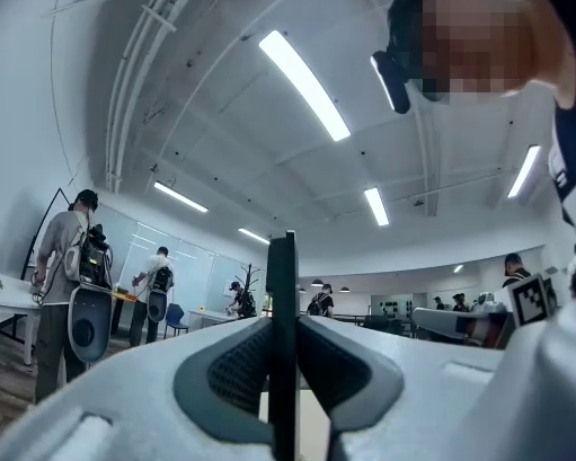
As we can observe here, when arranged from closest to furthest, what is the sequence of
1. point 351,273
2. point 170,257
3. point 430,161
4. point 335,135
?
point 335,135 < point 430,161 < point 170,257 < point 351,273

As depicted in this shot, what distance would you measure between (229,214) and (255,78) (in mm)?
3779

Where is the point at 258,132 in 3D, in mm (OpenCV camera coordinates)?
(-496, -1685, 2678)

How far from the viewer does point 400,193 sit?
3.437 meters

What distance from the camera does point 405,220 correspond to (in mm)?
4042

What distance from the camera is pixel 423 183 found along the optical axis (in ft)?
9.794

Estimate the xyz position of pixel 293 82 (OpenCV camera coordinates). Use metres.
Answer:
(0.052, -1.260, 1.195)

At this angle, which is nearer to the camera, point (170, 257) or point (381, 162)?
point (381, 162)

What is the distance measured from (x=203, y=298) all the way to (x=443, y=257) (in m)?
6.150

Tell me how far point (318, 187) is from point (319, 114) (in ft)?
7.884

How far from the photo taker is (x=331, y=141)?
2.679 m

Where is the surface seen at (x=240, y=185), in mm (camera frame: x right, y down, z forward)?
(-1160, -1115, 4039)

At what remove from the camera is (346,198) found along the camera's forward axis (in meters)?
4.021

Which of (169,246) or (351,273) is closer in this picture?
(169,246)

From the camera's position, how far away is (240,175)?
3697 mm

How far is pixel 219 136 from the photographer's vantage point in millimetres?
2783

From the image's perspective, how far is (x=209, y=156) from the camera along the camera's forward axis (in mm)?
3224

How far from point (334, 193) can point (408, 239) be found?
7.493ft

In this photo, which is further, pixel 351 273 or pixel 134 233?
pixel 351 273

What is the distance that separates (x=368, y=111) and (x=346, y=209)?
104.56 inches

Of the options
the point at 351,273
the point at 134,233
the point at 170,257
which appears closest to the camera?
the point at 134,233

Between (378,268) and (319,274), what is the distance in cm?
170.5

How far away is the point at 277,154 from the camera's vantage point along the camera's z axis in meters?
3.104
